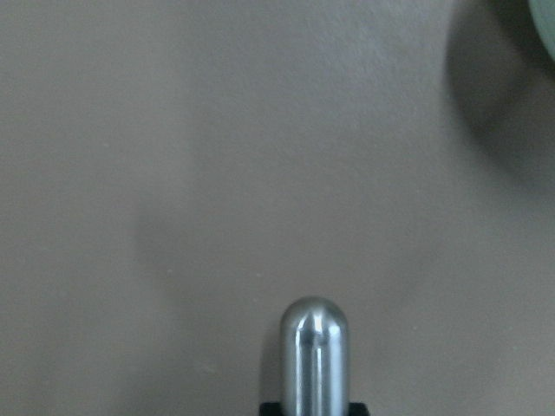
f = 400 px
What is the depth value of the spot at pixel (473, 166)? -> 17.4 cm
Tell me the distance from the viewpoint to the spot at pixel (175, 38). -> 17.7 cm
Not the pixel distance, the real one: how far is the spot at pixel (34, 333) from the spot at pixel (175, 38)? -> 14.9 cm
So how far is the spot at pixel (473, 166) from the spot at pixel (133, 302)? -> 16.2 cm
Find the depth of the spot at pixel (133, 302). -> 18.2 cm
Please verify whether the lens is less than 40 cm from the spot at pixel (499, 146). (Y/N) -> Y
